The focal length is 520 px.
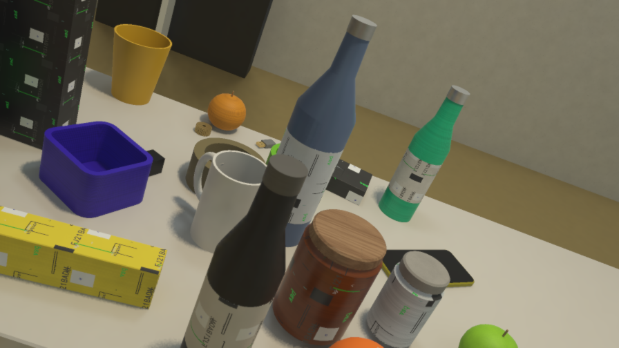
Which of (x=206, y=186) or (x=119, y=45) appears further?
(x=119, y=45)

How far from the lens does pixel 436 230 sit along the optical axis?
0.87 meters

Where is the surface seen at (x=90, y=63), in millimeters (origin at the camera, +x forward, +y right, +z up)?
(2382, -1005, 507)

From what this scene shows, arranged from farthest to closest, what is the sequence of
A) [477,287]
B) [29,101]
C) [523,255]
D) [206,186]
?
[523,255] > [477,287] > [29,101] > [206,186]

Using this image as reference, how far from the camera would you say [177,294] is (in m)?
0.55

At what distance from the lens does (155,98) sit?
909 mm

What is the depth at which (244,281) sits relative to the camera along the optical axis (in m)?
0.40

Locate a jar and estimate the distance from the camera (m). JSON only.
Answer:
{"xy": [329, 277], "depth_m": 0.506}

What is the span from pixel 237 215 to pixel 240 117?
1.037ft

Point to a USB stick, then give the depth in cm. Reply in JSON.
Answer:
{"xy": [265, 143], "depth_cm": 89.5}

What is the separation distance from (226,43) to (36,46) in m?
2.31

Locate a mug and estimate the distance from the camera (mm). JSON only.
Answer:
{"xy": [224, 195], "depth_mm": 584}

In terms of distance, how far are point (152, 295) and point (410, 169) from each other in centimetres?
45.4

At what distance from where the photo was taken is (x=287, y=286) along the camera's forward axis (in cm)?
54.6

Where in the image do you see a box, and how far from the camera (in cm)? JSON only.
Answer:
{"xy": [349, 181], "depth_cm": 84.4}

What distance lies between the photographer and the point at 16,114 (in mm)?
650

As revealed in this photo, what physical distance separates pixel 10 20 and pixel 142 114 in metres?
0.27

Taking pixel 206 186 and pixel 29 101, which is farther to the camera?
pixel 29 101

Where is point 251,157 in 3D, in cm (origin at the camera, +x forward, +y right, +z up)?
(63.5, -7.2, 2.0)

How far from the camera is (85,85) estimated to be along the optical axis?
2.803 feet

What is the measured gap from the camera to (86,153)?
0.67m
